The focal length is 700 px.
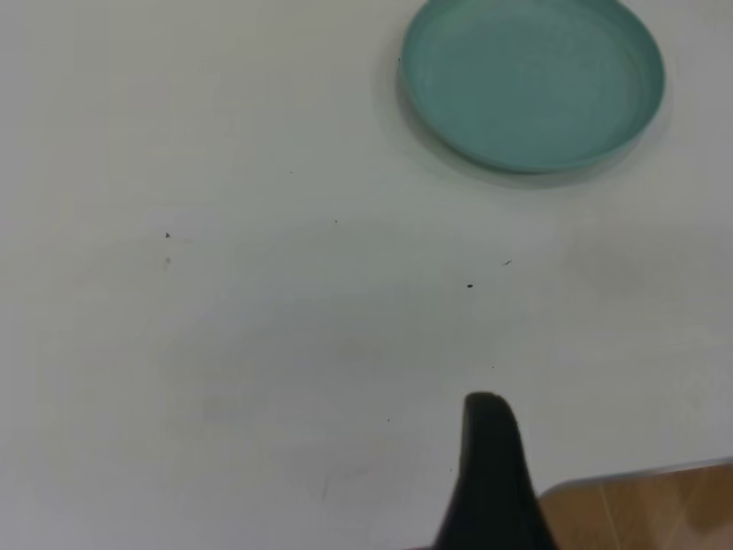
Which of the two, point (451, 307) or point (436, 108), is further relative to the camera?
point (436, 108)

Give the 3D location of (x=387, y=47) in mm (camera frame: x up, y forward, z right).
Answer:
(189, 564, 11)

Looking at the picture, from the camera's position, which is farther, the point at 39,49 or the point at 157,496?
the point at 39,49

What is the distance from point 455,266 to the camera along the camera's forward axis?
1.565 ft

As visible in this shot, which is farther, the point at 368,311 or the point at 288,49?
the point at 288,49

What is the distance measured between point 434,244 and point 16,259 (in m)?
0.284

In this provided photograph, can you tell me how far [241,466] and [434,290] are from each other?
0.546 ft

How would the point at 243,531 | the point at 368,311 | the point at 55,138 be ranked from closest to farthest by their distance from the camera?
the point at 243,531 < the point at 368,311 < the point at 55,138

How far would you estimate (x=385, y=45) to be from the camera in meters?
0.565

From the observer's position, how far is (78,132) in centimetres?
52.7

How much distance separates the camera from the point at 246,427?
428 mm

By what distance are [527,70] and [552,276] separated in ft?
0.583

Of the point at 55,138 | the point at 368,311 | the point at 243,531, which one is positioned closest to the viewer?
the point at 243,531

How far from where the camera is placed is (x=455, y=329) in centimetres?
45.6

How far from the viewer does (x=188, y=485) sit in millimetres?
413

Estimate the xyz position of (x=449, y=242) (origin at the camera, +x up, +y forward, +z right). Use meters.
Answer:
(0.029, 0.486, 0.052)

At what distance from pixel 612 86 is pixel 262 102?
0.877 ft

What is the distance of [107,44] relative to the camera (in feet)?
1.852

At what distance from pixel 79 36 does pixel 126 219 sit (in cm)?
18.2

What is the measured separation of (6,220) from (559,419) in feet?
1.299

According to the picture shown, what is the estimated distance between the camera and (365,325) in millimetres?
457

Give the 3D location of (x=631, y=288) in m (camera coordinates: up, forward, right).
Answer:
(-0.003, 0.470, 0.171)

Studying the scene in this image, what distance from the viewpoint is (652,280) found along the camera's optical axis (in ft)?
1.549
